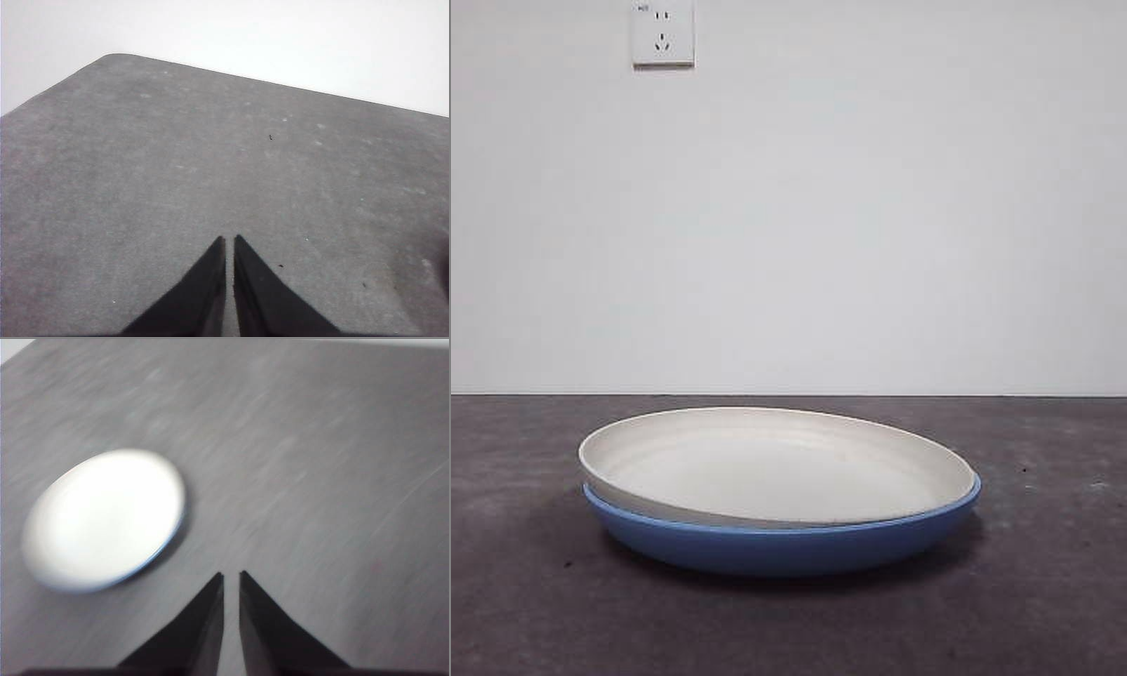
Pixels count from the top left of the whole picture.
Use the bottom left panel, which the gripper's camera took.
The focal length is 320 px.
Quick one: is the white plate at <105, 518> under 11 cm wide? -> No.
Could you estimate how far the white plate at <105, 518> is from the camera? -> About 45.5 cm from the camera.
